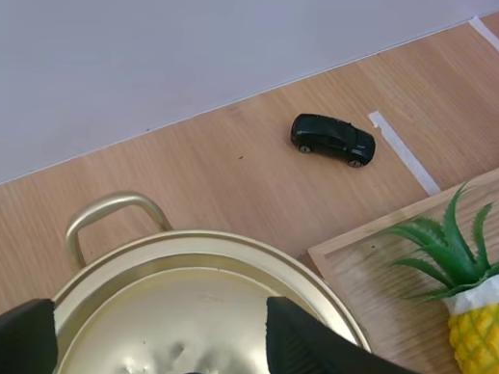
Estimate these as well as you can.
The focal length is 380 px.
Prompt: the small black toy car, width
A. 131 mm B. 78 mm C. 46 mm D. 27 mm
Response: D

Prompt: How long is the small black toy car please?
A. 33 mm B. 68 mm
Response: B

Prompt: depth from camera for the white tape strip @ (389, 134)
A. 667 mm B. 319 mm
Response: B

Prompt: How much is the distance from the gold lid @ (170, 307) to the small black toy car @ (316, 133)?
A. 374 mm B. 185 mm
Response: B

